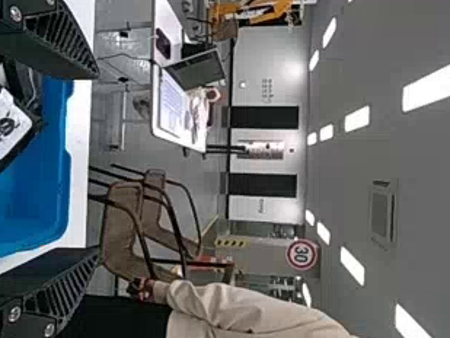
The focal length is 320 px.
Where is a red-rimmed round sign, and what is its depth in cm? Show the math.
Pixel: (302, 255)
Endpoints: (295, 269), (309, 240)
Span in pixels = sqrt((309 - 295)**2 + (269 - 240)**2) = 32 px
True span ~ 49.1 cm
Depth = focal length * true span / span in pixels = 320 * 49.1 / 32 = 491.0 cm
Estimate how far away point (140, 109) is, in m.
1.65
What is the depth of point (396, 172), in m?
3.77
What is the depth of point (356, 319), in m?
4.96
